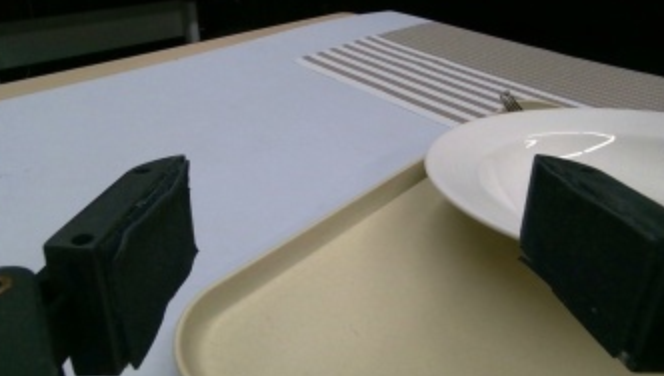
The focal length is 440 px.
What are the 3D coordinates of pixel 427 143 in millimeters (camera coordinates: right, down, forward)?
(78, -37, 355)

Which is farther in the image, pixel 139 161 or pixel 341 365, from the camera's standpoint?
pixel 139 161

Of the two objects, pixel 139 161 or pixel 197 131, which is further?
pixel 197 131

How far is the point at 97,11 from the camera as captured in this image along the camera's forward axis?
1.591 meters

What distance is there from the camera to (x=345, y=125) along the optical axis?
374 millimetres

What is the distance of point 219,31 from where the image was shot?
6.706 ft

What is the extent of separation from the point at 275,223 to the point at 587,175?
0.648 feet

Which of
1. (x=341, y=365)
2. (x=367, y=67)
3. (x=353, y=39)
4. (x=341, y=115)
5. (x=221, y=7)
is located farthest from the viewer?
(x=221, y=7)

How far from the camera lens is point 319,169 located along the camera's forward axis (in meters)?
0.316

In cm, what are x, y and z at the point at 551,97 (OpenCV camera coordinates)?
(22.7, -9.4, 44.7)

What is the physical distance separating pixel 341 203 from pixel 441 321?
104mm

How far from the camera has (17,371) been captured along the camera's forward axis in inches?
1.97

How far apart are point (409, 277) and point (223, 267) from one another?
0.099m

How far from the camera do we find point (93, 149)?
1.062 feet

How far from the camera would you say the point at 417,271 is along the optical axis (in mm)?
235

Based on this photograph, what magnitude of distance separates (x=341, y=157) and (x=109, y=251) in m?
0.269

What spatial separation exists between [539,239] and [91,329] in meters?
0.090

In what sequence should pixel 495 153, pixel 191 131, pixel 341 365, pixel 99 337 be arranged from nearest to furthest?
pixel 99 337 < pixel 341 365 < pixel 495 153 < pixel 191 131

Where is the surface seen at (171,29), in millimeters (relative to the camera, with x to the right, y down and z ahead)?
(-640, -634, 1709)

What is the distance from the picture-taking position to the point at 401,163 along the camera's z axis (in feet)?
1.076

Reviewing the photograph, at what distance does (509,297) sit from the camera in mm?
224

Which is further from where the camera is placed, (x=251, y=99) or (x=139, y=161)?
(x=251, y=99)

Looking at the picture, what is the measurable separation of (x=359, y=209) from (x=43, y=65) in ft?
5.587
